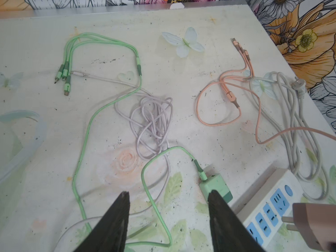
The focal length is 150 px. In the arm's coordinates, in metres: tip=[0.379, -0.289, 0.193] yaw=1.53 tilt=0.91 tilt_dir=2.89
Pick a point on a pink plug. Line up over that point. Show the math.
Pink plug: at (322, 222)
Where the gripper would land: (140, 192)
Gap right in the image ≈ 0.162 m
Gap up in the image ≈ -0.023 m
Image right, in the arm's axes = (cos(yaw), sin(yaw)) = (cos(1.53), sin(1.53)) = (0.041, 0.999)
Image up, in the arm's axes = (-sin(yaw), cos(yaw)) = (-0.999, 0.041)
Move = gap right × image right + gap up × image up = 0.162 × (0.041, 0.999) + (-0.023) × (-0.999, 0.041) = (0.030, 0.161) m
Goal = tip + move = (0.379, -0.289) + (0.030, 0.161) = (0.409, -0.128) m
Distance to move = √(0.030² + 0.161²) = 0.164 m
Lined up to begin with (within 0.02 m)? 0.164 ≥ 0.02, so no
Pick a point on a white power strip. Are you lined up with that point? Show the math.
White power strip: at (269, 201)
Where the gripper would land: (140, 192)
Gap right in the image ≈ 0.235 m
Gap up in the image ≈ -0.018 m
Image right, in the arm's axes = (cos(yaw), sin(yaw)) = (cos(1.53), sin(1.53)) = (0.041, 0.999)
Image up, in the arm's axes = (-sin(yaw), cos(yaw)) = (-0.999, 0.041)
Move = gap right × image right + gap up × image up = 0.235 × (0.041, 0.999) + (-0.018) × (-0.999, 0.041) = (0.028, 0.234) m
Goal = tip + move = (0.379, -0.289) + (0.028, 0.234) = (0.407, -0.055) m
Distance to move = √(0.028² + 0.234²) = 0.236 m
Lined up (within 0.02 m)? 0.236 ≥ 0.02, so no
